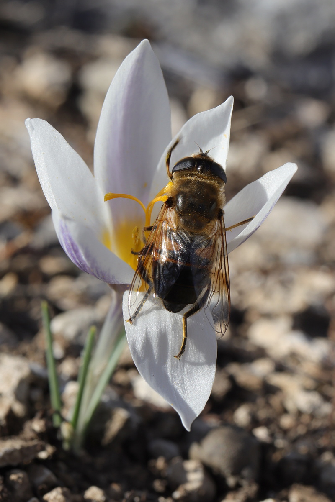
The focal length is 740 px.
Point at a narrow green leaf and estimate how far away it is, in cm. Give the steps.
Position in the image: (52, 367)
Endpoints: (43, 300), (57, 426)
Span in the image = sqrt((57 - 43)**2 + (426 - 300)**2) = 127 px
Actual span ~ 1.2 cm
Distance from the camera = focal length * actual span / span in the image = 740 * 1.2 / 127 = 7.0 cm
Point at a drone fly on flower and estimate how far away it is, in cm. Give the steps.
Position in the image: (186, 245)
Endpoints: (176, 356), (199, 148)
Span in the image = sqrt((199 - 176)**2 + (356 - 148)**2) = 209 px
Actual span ~ 1.8 cm
Distance from the camera = focal length * actual span / span in the image = 740 * 1.8 / 209 = 6.4 cm
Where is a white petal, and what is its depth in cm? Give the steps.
Position in the image: (132, 126)
Endpoints: (117, 216), (147, 40)
Span in the image = sqrt((147 - 117)**2 + (216 - 40)**2) = 179 px
Actual span ~ 1.7 cm
Distance from the camera = focal length * actual span / span in the image = 740 * 1.7 / 179 = 7.0 cm
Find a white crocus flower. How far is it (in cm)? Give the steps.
Position in the image: (119, 218)
Endpoints: (125, 58), (189, 429)
Span in the image = sqrt((189 - 125)**2 + (429 - 58)**2) = 376 px
Actual span ~ 3.5 cm
Distance from the camera = focal length * actual span / span in the image = 740 * 3.5 / 376 = 6.9 cm
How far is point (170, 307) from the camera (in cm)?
6.3
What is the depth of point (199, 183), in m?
0.065
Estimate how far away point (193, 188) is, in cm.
6.5
